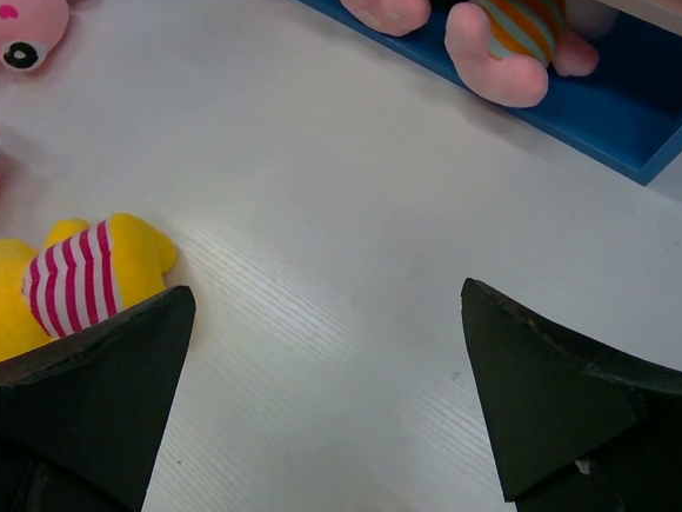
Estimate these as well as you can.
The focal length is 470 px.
Input: Suppose a robot must pull the red-striped shirt located at (72,293), not push it, so it ends up further off-centre in the image. Which side of the red-striped shirt located at (72,293) should the gripper hold, right or left?
Output: left
Input: If the photo were rotated a quarter turn clockwise, would the red-striped shirt located at (72,293) end up nearer the bottom or top?
Output: top
